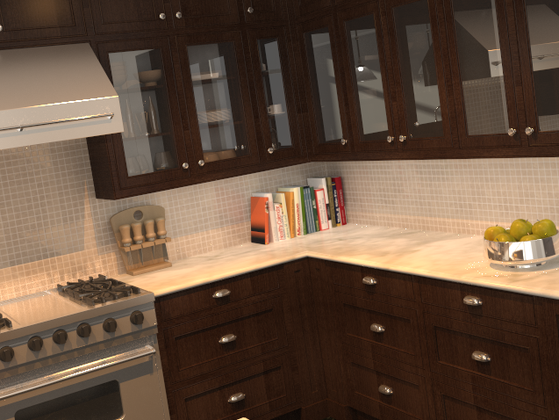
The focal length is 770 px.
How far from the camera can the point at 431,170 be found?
4.08 metres

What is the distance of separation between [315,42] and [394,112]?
731 millimetres

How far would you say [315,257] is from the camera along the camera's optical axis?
13.3 feet

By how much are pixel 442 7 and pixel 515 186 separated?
90 cm

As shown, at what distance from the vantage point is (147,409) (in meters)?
3.68

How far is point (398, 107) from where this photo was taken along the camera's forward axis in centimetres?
375

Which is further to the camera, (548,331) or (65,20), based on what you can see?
(65,20)

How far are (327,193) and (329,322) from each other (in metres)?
0.95

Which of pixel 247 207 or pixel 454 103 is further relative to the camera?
pixel 247 207

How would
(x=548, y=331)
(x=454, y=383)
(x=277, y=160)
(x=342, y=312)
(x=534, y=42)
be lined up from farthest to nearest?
(x=277, y=160)
(x=342, y=312)
(x=454, y=383)
(x=534, y=42)
(x=548, y=331)

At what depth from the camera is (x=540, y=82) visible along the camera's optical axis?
3021 mm

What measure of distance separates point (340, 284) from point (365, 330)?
27 cm

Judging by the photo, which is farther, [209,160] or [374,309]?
[209,160]

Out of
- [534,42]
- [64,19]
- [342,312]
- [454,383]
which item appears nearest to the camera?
[534,42]

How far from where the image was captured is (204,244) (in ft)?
14.7

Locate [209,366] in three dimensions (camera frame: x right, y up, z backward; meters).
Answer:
(-0.35, -0.77, -3.86)

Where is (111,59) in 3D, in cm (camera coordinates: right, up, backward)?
(-84, 75, -385)

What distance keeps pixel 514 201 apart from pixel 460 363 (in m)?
0.84

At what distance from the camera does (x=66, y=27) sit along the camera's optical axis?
146 inches

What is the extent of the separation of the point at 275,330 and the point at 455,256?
106 centimetres

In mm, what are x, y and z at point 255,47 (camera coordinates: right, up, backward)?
(-131, 902, -4263)

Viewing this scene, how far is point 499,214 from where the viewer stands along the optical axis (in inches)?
147

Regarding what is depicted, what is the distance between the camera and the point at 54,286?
405 cm
